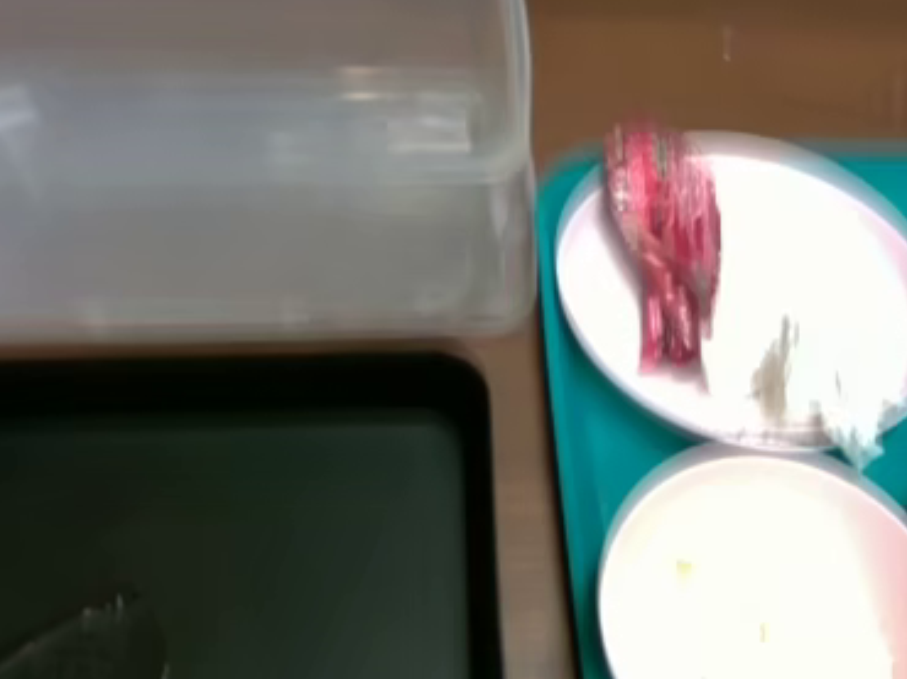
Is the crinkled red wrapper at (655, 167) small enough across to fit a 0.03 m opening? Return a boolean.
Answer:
false
